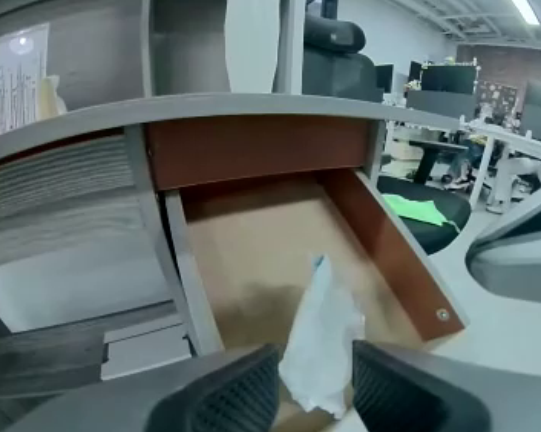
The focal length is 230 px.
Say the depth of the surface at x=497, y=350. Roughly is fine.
0.59 metres

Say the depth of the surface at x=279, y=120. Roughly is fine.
0.18 metres

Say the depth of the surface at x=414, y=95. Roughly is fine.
2.00 metres

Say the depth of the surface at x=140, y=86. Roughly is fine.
0.40 metres

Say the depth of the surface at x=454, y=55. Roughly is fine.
3.34 metres

